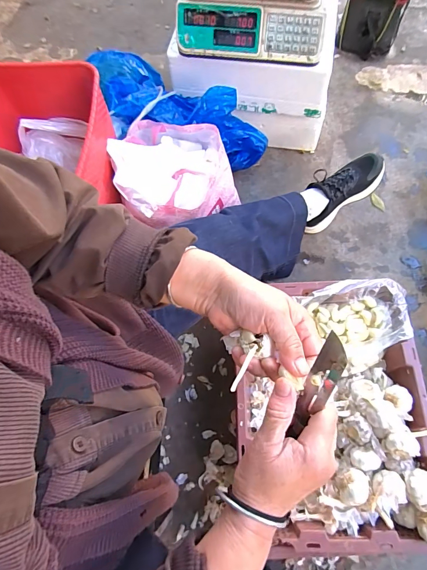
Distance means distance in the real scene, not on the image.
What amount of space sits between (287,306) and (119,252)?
0.16m

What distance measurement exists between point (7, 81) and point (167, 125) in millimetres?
323

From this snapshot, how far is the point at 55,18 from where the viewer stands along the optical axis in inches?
53.22

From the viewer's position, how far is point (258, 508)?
24.5 centimetres

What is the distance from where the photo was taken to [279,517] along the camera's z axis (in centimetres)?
25.0

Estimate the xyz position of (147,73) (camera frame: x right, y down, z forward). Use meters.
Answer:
(-0.194, -0.638, 1.057)

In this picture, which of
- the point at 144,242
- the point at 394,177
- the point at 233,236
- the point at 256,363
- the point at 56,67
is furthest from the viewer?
the point at 394,177

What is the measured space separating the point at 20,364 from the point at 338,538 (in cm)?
56.7

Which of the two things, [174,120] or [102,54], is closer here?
[174,120]

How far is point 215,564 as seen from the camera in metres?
0.24

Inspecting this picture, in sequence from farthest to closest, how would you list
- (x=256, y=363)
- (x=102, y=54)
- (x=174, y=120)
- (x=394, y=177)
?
(x=102, y=54) > (x=394, y=177) > (x=174, y=120) > (x=256, y=363)

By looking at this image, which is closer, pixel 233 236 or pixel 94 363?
pixel 94 363

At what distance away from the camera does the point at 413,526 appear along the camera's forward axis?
50.9 centimetres

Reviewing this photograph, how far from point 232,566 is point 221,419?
1.658 ft

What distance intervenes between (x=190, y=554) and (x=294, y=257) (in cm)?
65.0

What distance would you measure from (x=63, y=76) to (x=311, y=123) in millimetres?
594

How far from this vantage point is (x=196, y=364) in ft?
2.59

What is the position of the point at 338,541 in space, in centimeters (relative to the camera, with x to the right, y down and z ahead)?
(20.1, 40.9, 50.0)

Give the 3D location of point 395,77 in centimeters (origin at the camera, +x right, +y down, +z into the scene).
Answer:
(61.6, -69.5, 109.4)

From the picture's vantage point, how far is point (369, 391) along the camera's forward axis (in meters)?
0.60

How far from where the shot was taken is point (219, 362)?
0.78 meters

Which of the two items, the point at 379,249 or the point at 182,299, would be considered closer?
the point at 182,299

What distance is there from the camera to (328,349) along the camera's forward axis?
241mm
